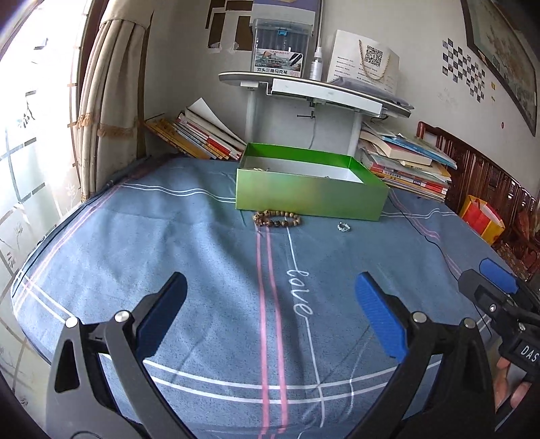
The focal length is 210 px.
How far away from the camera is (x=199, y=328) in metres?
0.164

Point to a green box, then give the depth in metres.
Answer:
[311, 198], 0.343 metres

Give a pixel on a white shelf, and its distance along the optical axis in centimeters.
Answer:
[314,89], 35.8 centimeters

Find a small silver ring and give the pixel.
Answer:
(344, 227)

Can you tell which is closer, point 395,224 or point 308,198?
point 308,198

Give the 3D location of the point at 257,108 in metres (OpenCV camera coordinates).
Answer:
(-0.042, -0.354, 0.630)

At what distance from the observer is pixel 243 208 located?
35.2cm

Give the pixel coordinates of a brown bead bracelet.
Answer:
[277, 218]

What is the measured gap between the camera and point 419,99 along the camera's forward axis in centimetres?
58.8

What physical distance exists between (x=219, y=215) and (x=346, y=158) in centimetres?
36.9

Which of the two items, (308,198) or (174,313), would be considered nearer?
(174,313)

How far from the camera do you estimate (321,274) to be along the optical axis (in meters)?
0.244

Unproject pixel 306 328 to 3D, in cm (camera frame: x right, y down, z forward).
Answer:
(3.6, 11.0, 17.7)

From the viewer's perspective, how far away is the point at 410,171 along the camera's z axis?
490 mm

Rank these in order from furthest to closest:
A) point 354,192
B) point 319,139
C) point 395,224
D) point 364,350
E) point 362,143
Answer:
1. point 319,139
2. point 362,143
3. point 395,224
4. point 354,192
5. point 364,350

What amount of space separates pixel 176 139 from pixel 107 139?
22.7cm

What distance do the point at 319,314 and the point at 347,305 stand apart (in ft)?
0.120

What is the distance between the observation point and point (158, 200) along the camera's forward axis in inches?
13.77

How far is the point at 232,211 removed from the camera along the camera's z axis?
0.346 meters

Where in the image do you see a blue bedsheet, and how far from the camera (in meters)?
(209, 270), 0.229 meters

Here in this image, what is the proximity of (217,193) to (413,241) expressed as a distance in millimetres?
398

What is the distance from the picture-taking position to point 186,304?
7.27 inches
